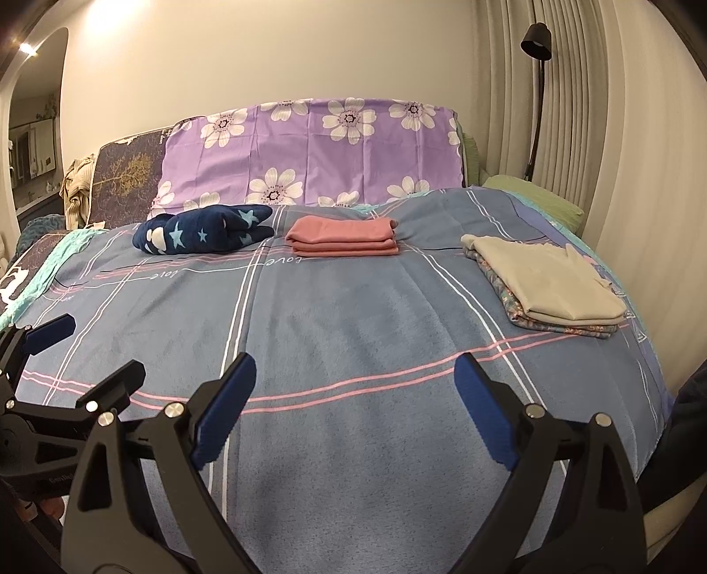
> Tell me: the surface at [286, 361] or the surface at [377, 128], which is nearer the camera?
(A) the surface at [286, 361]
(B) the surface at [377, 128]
(A) the surface at [286, 361]
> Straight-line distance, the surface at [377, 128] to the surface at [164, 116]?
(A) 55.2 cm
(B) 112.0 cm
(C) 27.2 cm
(B) 112.0 cm
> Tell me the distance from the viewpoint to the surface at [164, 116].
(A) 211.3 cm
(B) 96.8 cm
(B) 96.8 cm
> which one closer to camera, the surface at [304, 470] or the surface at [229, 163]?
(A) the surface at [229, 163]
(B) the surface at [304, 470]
(B) the surface at [304, 470]
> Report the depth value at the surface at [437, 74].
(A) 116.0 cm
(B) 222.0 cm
(A) 116.0 cm
